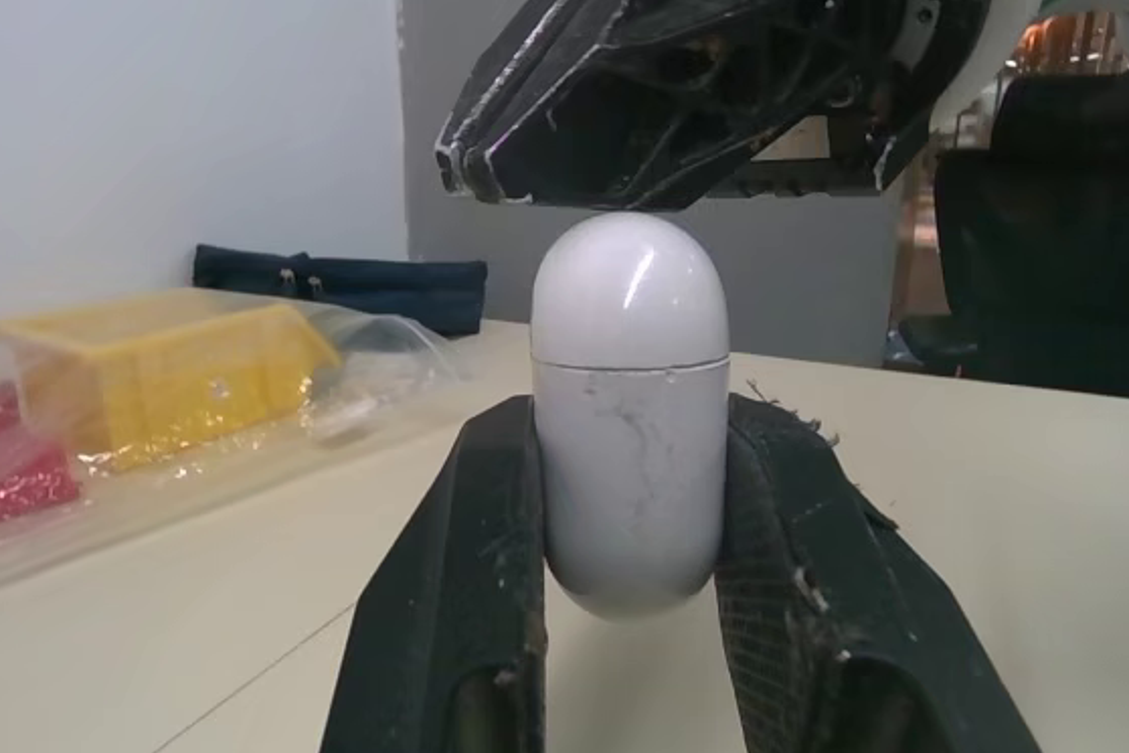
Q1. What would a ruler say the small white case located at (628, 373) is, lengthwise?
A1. Roughly 4.2 cm at its longest.

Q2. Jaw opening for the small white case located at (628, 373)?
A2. 2.0 cm or so.

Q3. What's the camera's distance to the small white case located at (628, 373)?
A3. 7.5 cm from the camera.

